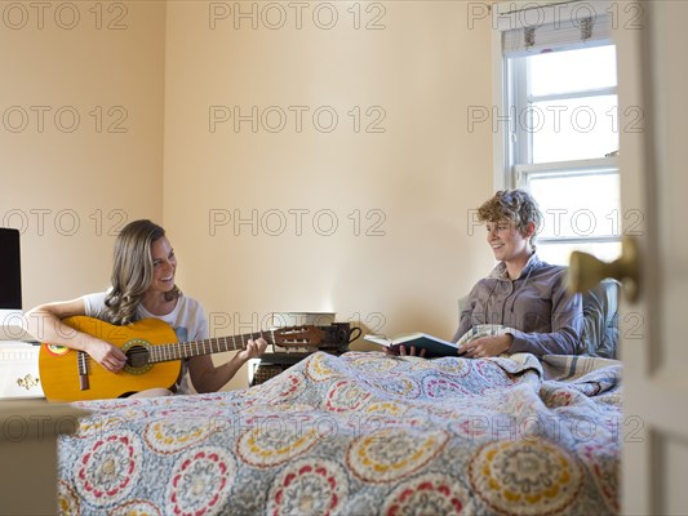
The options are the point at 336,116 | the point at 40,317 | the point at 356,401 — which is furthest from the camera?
the point at 336,116

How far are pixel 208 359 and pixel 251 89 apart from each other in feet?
6.00

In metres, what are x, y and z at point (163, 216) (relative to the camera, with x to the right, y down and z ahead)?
(-0.98, -0.23, 4.68)

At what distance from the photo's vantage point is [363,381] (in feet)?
5.85

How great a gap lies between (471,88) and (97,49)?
6.39 feet

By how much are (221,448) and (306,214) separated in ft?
9.52

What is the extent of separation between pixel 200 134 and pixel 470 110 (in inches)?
61.0

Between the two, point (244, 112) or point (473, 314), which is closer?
point (473, 314)

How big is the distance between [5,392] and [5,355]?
15 cm

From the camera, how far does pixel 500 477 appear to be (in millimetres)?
1132

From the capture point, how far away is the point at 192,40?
4.68m

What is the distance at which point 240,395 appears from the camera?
1.95 m

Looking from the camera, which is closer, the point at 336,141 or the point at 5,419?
the point at 5,419

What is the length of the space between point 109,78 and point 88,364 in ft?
6.59

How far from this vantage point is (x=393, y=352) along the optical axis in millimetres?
2877

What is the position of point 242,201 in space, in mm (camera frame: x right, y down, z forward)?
(-527, -290, 4464)

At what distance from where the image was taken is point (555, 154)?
12.0 ft

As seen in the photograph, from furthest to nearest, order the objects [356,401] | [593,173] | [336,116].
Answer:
[336,116] → [593,173] → [356,401]

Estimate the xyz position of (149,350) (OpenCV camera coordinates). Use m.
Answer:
(-0.66, 0.31, 2.92)

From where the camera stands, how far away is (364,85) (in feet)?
13.5

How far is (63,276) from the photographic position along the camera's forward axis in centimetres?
417

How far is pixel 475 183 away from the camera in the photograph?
3.75m

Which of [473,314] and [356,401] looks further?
[473,314]
